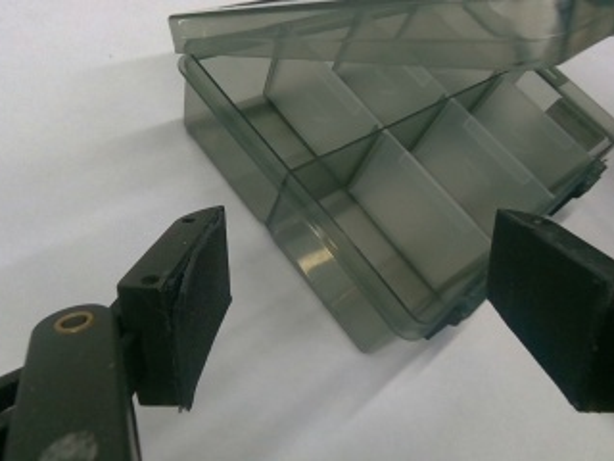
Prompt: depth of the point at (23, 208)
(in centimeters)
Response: 14.7 centimeters or so.

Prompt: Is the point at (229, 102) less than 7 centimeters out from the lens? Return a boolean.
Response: False

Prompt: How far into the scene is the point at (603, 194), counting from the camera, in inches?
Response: That's 10.2 inches.

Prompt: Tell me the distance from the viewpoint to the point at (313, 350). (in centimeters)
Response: Maybe 15.2 centimeters.

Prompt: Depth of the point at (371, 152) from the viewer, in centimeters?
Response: 17.0 centimeters, roughly.

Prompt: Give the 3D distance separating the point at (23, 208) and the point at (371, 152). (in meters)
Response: I get 0.130 meters.

